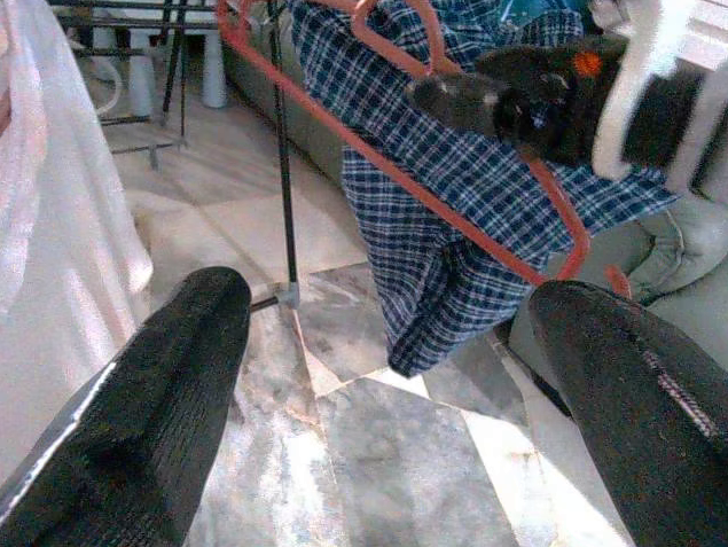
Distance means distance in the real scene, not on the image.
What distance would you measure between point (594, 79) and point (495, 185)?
7.63 inches

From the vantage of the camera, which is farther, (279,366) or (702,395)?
(279,366)

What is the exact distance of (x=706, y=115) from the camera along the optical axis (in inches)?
7.43

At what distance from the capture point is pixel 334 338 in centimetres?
101.7

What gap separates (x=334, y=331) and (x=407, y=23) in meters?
0.764

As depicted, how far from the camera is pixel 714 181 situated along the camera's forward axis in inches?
7.68

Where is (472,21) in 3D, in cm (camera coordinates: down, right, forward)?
(-19.8, 8.5, 36.0)

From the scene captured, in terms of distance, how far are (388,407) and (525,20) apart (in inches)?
30.10

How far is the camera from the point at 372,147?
0.436 metres

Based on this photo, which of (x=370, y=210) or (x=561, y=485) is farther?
(x=561, y=485)

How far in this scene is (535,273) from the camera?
39.9 centimetres

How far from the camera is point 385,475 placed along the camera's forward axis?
2.808 ft

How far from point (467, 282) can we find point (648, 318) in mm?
395

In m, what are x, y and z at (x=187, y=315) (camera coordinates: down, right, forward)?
(0.007, -0.029, 0.076)

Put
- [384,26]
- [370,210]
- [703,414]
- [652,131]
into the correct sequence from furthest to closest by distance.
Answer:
[370,210] > [384,26] > [652,131] > [703,414]

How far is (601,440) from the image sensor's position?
7.6 centimetres

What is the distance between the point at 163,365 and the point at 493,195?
375 millimetres

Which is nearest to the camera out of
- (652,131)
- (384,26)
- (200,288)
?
(200,288)

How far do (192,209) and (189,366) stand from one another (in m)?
1.147

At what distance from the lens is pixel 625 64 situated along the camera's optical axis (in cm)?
19.6

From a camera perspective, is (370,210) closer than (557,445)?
Yes

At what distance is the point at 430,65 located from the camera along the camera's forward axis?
30.1cm

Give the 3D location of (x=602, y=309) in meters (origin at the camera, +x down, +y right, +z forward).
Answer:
(0.006, 0.042, 0.080)
